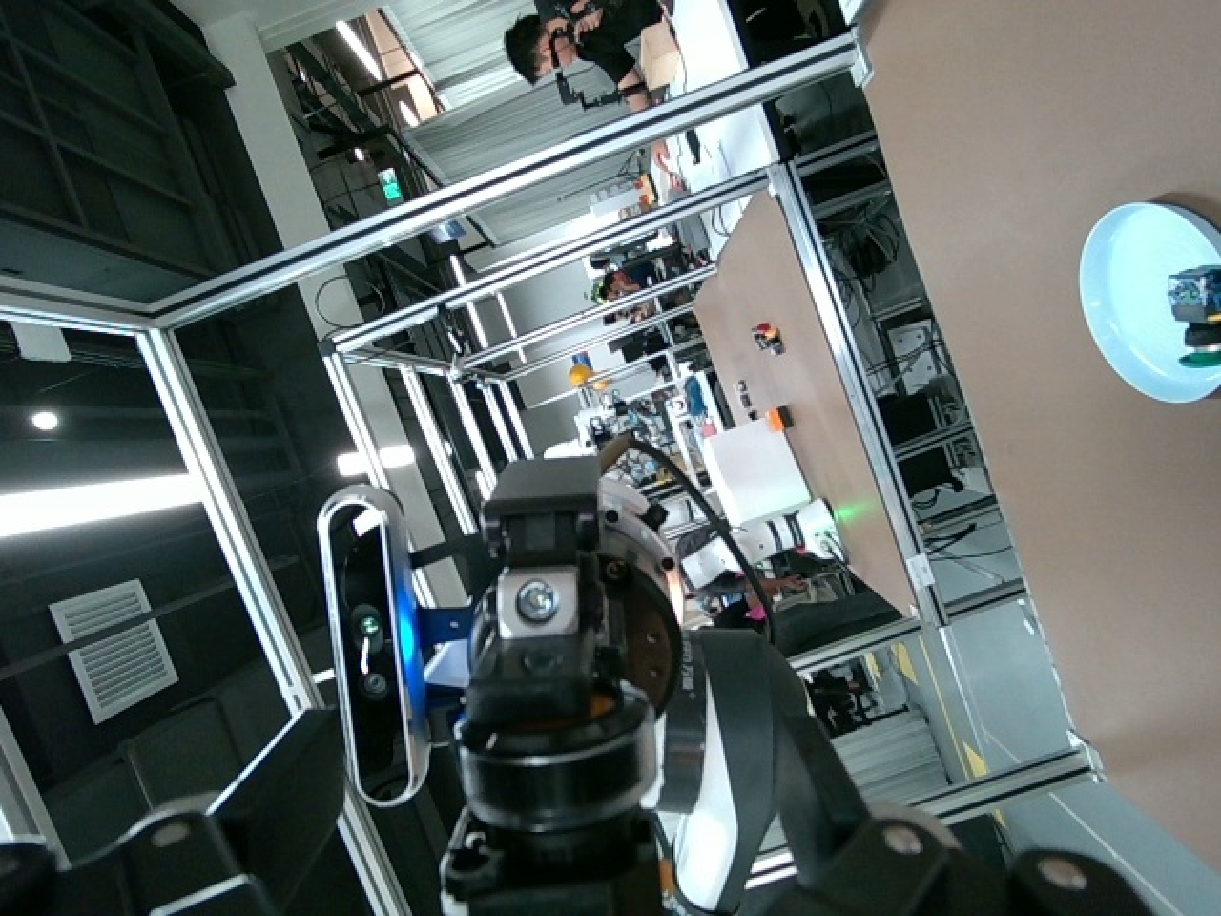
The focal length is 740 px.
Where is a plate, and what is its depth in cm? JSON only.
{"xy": [1141, 243], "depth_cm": 65.2}
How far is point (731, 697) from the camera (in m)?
0.385
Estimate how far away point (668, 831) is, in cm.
43.9
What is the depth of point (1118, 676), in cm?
98.0
